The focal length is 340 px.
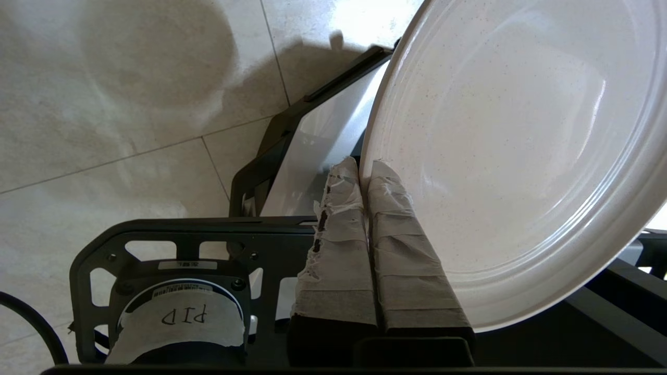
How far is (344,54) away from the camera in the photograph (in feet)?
2.127

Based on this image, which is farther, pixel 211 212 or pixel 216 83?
pixel 211 212

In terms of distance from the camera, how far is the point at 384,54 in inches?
17.57

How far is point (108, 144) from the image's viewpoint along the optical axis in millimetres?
616

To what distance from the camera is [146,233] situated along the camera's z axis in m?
0.242

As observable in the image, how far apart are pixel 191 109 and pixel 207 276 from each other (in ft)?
1.535

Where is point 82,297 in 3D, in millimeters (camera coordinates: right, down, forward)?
(-190, 79, 253)

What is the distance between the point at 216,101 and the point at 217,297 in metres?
0.476

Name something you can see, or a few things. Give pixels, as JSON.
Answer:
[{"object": "plate", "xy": [516, 155]}]

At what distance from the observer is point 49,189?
62.6 cm

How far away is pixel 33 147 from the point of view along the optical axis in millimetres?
587

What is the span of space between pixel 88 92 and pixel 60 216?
0.858ft

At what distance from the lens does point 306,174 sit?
18.89 inches

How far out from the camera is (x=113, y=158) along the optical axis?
0.630 meters

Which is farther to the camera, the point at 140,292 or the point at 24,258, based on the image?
the point at 24,258

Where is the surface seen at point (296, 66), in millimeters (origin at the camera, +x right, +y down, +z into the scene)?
(-71, -237, 637)

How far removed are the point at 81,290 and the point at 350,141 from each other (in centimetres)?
33.7

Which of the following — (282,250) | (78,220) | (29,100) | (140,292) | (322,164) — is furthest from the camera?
(78,220)
